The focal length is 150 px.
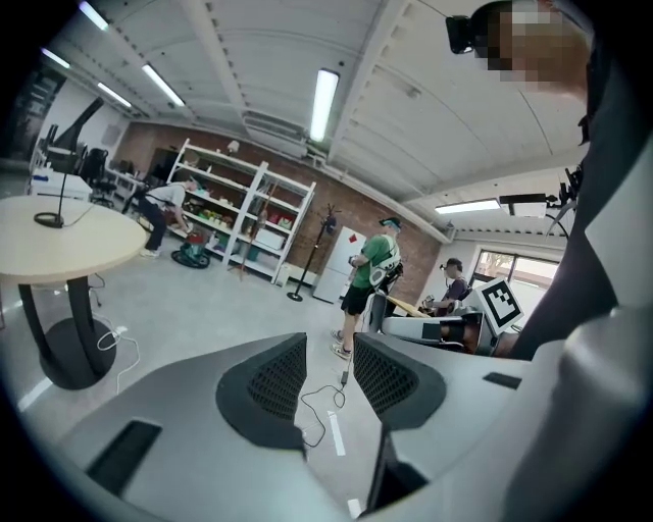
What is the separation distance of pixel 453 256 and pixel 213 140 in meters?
6.710

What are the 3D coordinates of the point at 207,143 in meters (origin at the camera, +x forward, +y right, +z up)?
(2.578, -2.913, 2.807)

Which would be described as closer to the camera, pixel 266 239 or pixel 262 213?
pixel 262 213

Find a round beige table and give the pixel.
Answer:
(77,247)

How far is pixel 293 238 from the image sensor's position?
292.2 cm

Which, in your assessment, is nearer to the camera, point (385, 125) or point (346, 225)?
point (385, 125)

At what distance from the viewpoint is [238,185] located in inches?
92.24

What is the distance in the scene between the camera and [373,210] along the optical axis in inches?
134.22

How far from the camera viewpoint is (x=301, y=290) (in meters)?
3.019

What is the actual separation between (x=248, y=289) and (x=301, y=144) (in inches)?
105.96

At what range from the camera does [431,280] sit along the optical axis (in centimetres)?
386.5

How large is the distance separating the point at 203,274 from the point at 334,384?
2110mm

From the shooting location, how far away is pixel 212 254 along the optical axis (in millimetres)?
2544

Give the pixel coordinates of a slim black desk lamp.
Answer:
[49,218]

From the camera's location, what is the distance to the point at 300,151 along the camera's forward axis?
2590 mm

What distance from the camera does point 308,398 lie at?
92.7 centimetres

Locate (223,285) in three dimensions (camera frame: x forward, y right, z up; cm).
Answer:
(182.6, -141.2, -36.3)

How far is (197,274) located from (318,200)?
2.621 m

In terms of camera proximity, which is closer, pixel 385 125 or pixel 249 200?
pixel 385 125
